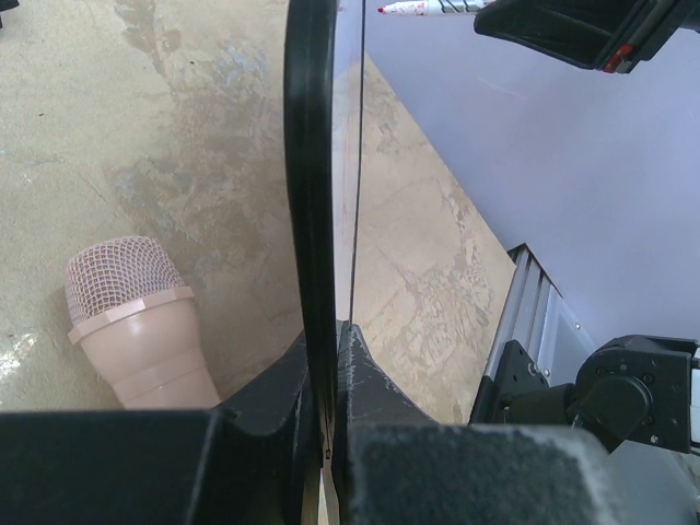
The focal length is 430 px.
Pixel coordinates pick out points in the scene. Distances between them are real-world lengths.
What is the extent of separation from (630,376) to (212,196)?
0.298m

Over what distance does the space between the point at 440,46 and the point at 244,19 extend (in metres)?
0.248

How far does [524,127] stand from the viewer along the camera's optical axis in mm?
519

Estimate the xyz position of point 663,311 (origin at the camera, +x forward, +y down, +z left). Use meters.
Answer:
(0.558, 0.060, -0.406)

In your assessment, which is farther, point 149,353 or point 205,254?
point 205,254

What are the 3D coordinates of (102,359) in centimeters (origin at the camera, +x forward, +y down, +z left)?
(16.2, 3.6, 9.8)

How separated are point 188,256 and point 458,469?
8.89 inches

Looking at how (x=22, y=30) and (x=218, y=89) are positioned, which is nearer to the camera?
(x=22, y=30)

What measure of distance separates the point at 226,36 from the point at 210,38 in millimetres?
20

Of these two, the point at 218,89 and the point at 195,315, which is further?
the point at 218,89

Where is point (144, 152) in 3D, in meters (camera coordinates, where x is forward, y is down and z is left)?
(0.246, -0.066, 0.123)

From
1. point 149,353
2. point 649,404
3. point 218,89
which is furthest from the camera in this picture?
point 218,89

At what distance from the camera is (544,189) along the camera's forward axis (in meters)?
0.547

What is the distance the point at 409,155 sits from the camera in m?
0.478

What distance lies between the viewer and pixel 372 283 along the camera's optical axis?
34.0cm

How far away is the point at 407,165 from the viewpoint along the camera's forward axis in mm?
465

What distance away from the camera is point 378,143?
442 mm

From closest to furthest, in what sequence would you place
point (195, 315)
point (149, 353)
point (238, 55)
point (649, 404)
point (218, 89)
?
point (149, 353)
point (195, 315)
point (649, 404)
point (218, 89)
point (238, 55)

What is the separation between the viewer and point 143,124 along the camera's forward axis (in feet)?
0.832

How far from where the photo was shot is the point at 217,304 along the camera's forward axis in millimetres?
238

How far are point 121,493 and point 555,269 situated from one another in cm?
63.2

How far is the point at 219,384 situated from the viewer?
0.721 feet

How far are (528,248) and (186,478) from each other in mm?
615
